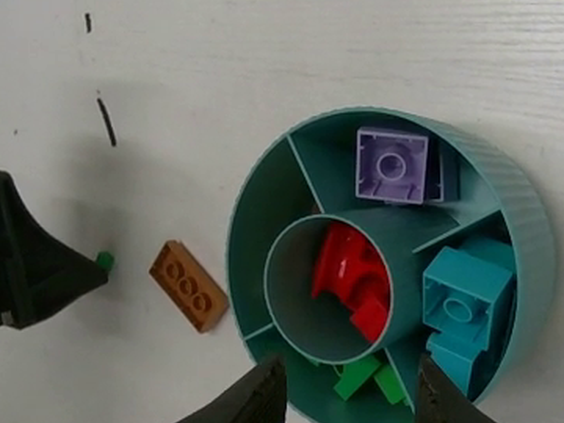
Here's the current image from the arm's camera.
1. Excluding the object nearer the right edge of the view, which one remains, the purple brick at (394, 157) or the orange lego at (198, 296)?
the orange lego
2. If the picture were flipped upside down, would the orange lego at (198, 296) be above the purple brick at (394, 157)?
yes
3. Which side of the purple brick at (394, 157), right or left from the camera's view, can a gripper come in from sideways with no risk of bumping the orange lego at (198, 296)?
right
4. Rotate this image 180 degrees: would the purple brick at (394, 157) then appear higher than the orange lego at (198, 296)?
no
